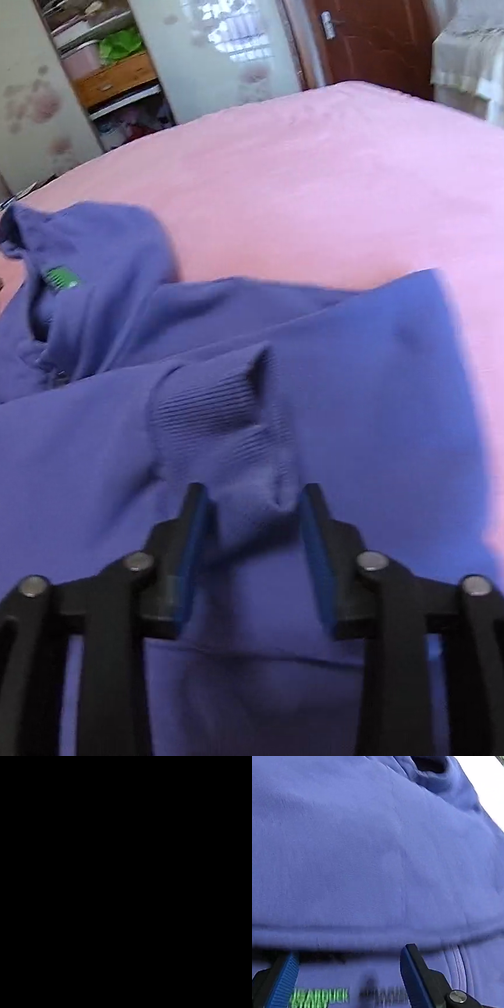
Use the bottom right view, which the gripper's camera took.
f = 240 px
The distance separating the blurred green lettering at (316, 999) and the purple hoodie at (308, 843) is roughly 84mm.
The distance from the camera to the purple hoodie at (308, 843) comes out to 117mm.
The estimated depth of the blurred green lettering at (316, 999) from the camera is 115mm.
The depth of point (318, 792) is 127mm.
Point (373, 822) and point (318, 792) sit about 37mm from each other.
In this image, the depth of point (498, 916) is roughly 198mm.
